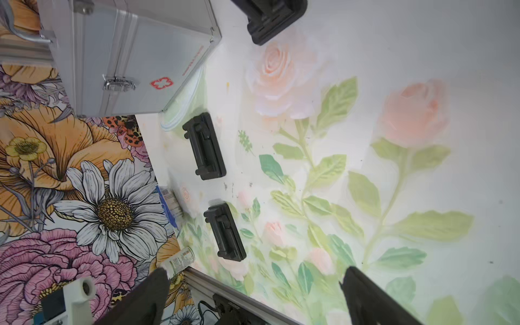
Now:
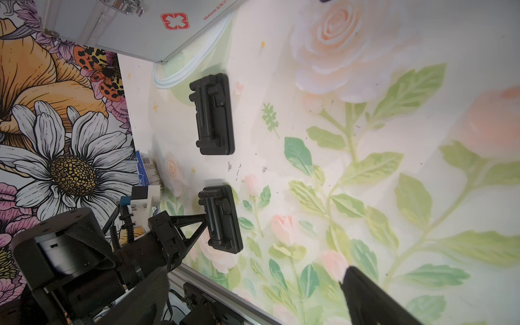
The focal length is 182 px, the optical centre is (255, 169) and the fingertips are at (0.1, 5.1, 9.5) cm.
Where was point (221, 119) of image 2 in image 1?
[209, 149]
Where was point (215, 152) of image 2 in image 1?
[210, 176]
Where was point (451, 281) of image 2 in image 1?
[413, 261]
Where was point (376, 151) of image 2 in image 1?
[326, 155]
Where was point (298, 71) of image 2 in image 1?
[256, 101]
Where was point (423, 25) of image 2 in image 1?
[332, 50]
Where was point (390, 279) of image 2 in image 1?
[366, 266]
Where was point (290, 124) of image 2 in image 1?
[260, 143]
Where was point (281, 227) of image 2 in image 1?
[273, 232]
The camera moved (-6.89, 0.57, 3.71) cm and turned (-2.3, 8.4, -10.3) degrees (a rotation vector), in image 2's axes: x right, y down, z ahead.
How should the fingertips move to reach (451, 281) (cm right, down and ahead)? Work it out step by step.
Same point in image 1: (413, 261)
Lens distortion: small
Corrected for the turn = (413, 261) rotated by (2.3, -8.4, 10.3) degrees = (353, 265)
Parallax in x = 353 - 451 = -98 px
Pixels from centre = 353 - 255 = 98 px
Depth = (focal length * move right - pixels from centre * move ahead) / parallax = (182 * (-6.89) - 98 * 3.71) / (-98) = (-1253.98 - 363.58) / (-98) = -1617.56 / (-98) = 16.5 cm
Right of the camera ~ 17.9 cm
Down from the camera ~ 9.5 cm
From the fingertips = (right, down, depth) - fingertips = (17.9, 9.5, 16.5) - (0.1, 5.1, 9.5) = (17.8, 4.4, 7.0) cm
Between the fingers? no
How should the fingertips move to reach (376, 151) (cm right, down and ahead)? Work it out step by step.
Same point in image 1: (326, 155)
Lens distortion: small
Corrected for the turn = (326, 155) rotated by (2.3, -8.4, 10.3) degrees = (299, 159)
Parallax in x = 299 - 376 = -77 px
Pixels from centre = 299 - 255 = 44 px
Depth = (focal length * move right - pixels from centre * move ahead) / parallax = (182 * (-6.89) - 44 * 3.71) / (-77) = (-1253.98 - 163.24) / (-77) = -1417.22 / (-77) = 18.4 cm
Right of the camera = (x - centre x) * depth / focal length = (376 - 255) * 18.4 / 182 = 12.2 cm
Down from the camera = (y - centre y) * depth / focal length = (151 - 169) * 18.4 / 182 = -1.8 cm
From the fingertips = (right, down, depth) - fingertips = (12.2, -1.8, 18.4) - (0.1, 5.1, 9.5) = (12.1, -6.9, 8.9) cm
Between the fingers? no
